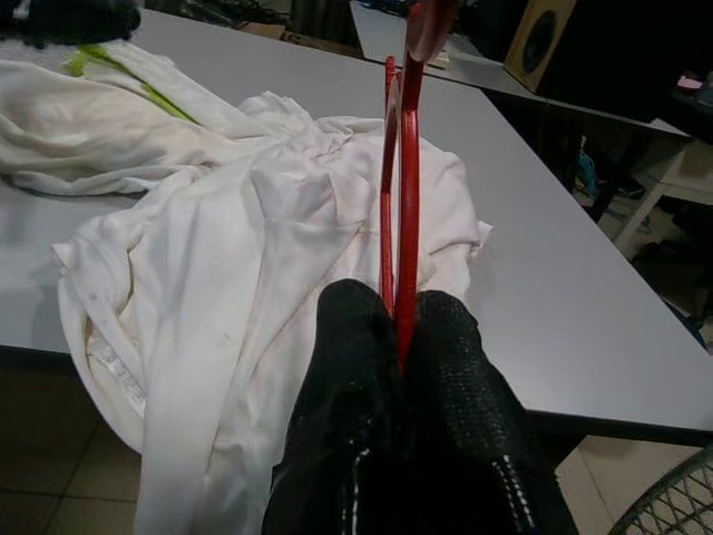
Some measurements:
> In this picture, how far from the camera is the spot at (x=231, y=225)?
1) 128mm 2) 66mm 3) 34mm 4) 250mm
4) 250mm
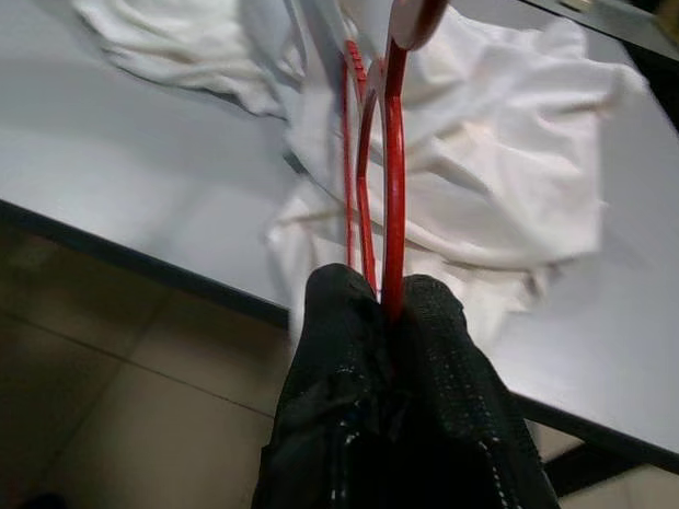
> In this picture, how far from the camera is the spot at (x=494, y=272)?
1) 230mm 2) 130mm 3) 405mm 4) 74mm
1) 230mm
